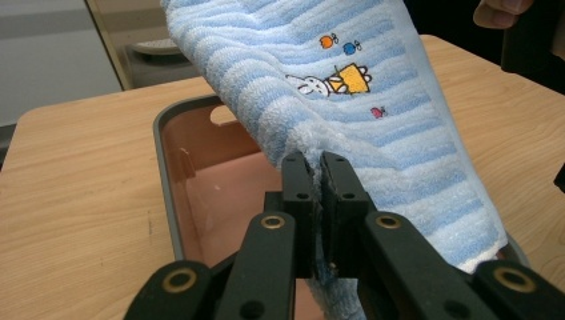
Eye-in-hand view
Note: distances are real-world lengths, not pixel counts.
### Tell me the distance between pixel (561, 110) and pixel (557, 199).
Roughly 0.217 meters.

### Relative to the camera, is pixel (561, 110) farther off than pixel (237, 200)? True or false?
True.

### In the actual world, pixel (360, 232) is how far from pixel (237, 200)?
Roughly 0.240 meters.

### Distance of pixel (557, 199) from the lens?
Roughly 0.315 meters.

